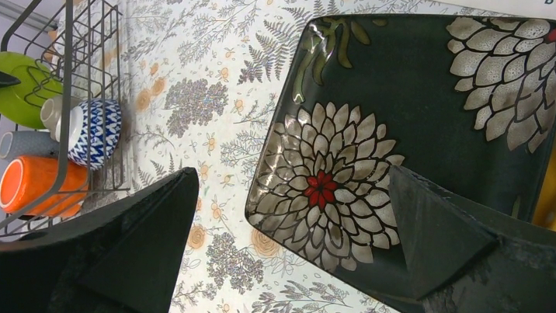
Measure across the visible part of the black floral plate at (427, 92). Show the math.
Physical span ≈ 19.4 cm
Edges: (277, 107), (540, 184)
Apparent span = √((540 − 277)² + (184 − 107)²) = 274 px
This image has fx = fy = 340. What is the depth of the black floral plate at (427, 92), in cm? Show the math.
Distance from the camera = focal length × physical span ÷ apparent span = 340 × 19.4 ÷ 274 = 24.1 cm
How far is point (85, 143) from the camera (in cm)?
48.0
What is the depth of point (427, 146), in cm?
22.9
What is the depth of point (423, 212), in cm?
10.9
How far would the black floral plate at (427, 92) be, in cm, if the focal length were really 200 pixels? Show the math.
Distance from the camera = focal length × physical span ÷ apparent span = 200 × 19.4 ÷ 274 = 14.2 cm
